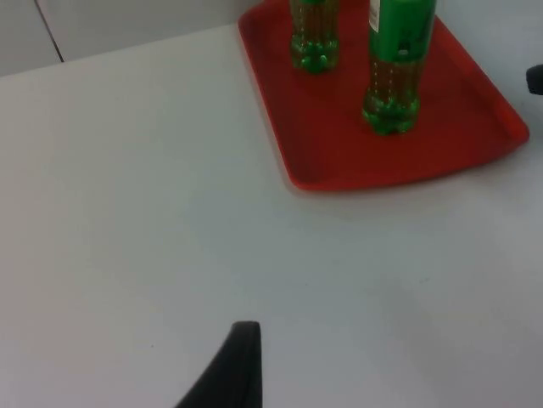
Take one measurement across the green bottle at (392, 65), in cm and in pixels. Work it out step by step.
Real size ≈ 5.0 cm
Edge pixels: (370, 64), (422, 67)
Apparent size = √((422 - 370)² + (67 - 64)²) = 52 px
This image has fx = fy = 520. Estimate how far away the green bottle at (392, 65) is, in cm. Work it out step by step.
Distance = focal length · real size / apparent size = 520 · 5.0 / 52 = 50.0 cm
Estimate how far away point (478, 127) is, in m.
0.57
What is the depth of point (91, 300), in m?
0.47
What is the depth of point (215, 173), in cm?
55.6
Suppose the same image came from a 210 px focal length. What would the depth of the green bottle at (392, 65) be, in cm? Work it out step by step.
Distance = focal length · real size / apparent size = 210 · 5.0 / 52 = 20.2 cm
